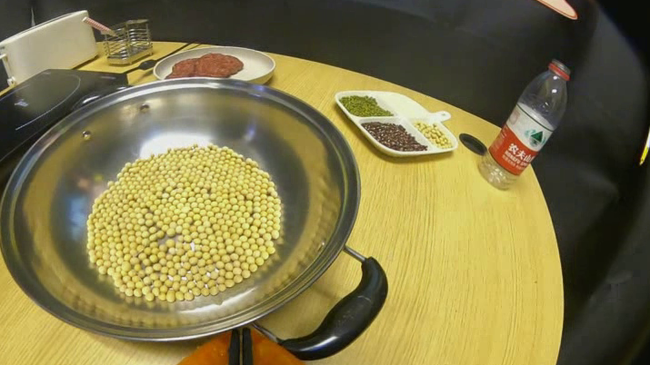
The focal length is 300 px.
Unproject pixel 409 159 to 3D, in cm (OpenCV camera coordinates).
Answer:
(11.3, -3.6, 37.6)

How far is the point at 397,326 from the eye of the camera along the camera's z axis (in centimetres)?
20.0

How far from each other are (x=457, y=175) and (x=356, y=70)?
361mm

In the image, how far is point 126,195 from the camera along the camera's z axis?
0.211 metres

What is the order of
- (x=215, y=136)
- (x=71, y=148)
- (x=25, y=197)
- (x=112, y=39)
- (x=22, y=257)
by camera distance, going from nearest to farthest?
1. (x=22, y=257)
2. (x=25, y=197)
3. (x=71, y=148)
4. (x=215, y=136)
5. (x=112, y=39)

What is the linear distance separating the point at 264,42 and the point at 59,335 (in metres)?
0.695

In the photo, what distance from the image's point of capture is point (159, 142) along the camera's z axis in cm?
25.8

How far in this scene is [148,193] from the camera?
0.718 ft

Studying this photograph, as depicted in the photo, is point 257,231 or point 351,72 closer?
point 257,231

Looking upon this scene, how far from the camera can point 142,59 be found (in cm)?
49.3

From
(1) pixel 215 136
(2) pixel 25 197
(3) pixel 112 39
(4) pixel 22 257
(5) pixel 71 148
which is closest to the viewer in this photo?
(4) pixel 22 257

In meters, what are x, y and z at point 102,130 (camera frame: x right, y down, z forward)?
(-0.207, -0.065, 0.217)

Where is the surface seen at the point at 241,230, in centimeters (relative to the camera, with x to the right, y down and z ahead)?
(-6.4, 4.2, 21.7)

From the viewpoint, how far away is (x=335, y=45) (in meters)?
0.571

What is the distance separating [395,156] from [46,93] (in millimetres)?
502

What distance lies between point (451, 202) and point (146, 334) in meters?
0.329

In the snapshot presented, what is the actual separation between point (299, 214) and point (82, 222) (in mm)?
184

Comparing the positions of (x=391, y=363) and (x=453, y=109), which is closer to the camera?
(x=391, y=363)

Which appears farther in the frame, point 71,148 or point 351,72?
point 351,72

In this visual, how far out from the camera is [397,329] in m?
0.198

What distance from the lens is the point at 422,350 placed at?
18.8 cm

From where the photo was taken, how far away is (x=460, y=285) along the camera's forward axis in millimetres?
242
